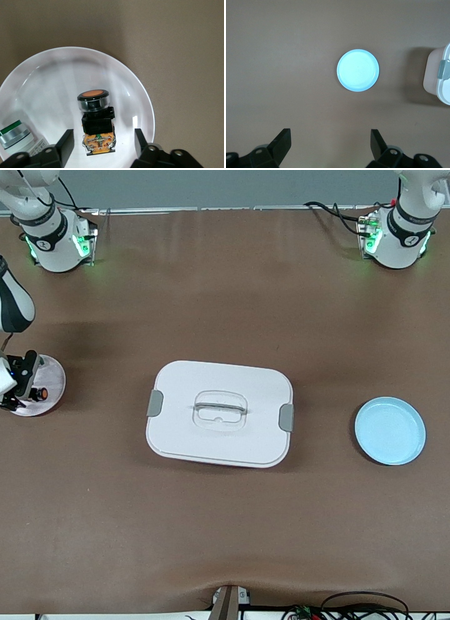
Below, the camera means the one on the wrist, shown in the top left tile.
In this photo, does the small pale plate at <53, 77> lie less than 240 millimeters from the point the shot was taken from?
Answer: yep
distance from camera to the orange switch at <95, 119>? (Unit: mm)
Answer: 141 millimeters
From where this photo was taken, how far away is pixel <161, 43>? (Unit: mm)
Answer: 162 millimeters
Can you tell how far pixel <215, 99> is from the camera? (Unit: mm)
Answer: 174 millimeters
